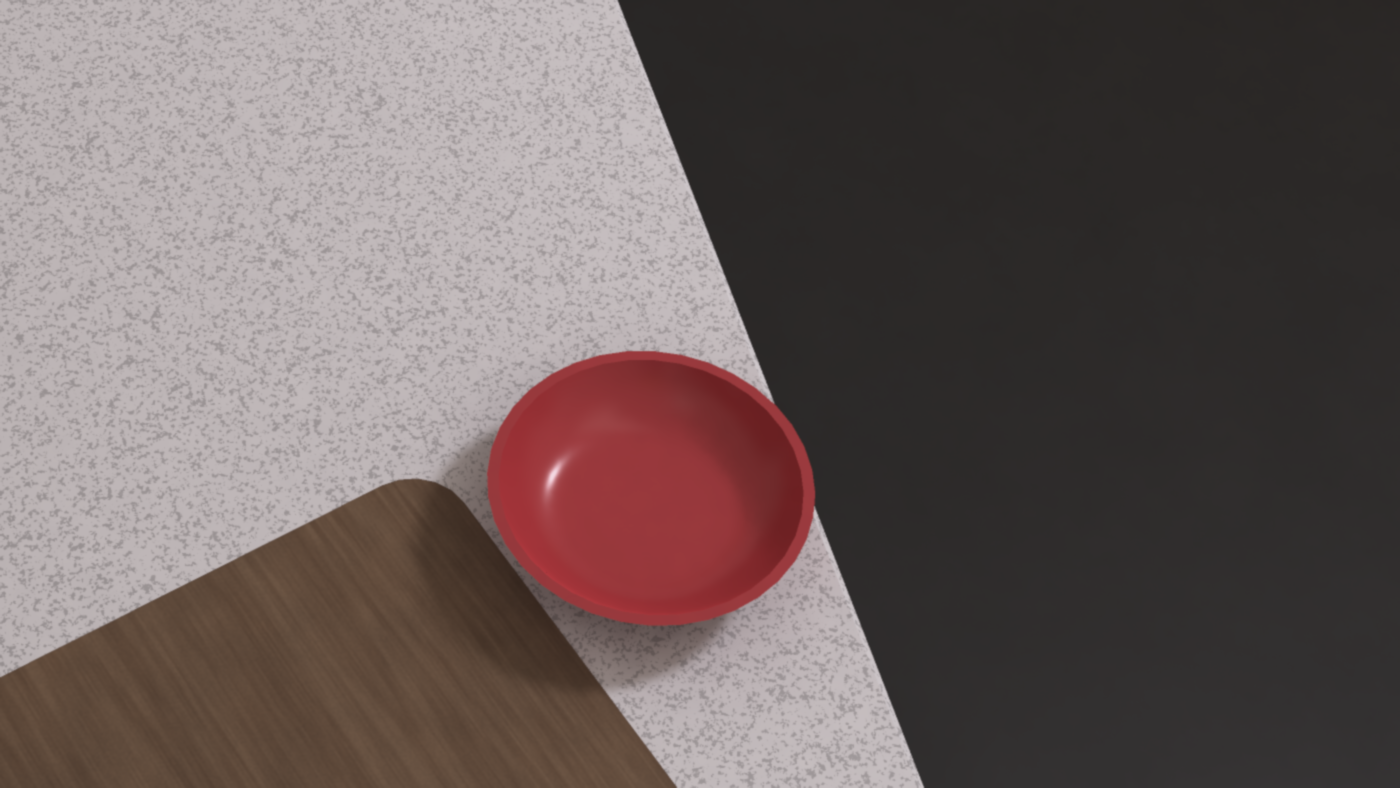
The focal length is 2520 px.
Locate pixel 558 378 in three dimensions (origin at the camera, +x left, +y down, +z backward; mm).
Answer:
(37, -4, -662)

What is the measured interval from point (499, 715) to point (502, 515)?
5.0 centimetres

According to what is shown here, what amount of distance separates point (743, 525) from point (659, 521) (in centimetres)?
2.2

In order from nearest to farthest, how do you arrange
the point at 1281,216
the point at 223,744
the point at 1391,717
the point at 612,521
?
1. the point at 223,744
2. the point at 612,521
3. the point at 1391,717
4. the point at 1281,216

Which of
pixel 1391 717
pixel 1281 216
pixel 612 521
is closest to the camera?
pixel 612 521

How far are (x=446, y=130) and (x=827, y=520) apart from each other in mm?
755

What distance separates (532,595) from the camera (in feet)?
2.113

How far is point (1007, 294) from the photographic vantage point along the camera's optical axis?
1571mm

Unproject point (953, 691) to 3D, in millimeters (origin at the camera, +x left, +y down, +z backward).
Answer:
(-141, 165, -1401)

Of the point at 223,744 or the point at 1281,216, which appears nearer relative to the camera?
the point at 223,744

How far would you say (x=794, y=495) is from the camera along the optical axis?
2.140 ft

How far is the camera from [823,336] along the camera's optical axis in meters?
1.536

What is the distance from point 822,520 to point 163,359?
81.6cm

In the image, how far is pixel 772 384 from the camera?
151.0 cm

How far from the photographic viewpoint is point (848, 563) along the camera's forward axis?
144.2cm

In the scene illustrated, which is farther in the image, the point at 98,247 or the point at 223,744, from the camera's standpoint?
the point at 98,247

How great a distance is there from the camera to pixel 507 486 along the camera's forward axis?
0.645 m

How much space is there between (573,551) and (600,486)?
0.071ft

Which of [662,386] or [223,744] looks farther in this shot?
[662,386]

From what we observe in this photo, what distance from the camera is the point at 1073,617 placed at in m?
1.438

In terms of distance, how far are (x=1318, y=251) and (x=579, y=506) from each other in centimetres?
106.2

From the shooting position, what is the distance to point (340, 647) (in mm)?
629

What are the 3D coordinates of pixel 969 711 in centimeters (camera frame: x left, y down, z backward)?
(-14.9, 17.6, -139.4)
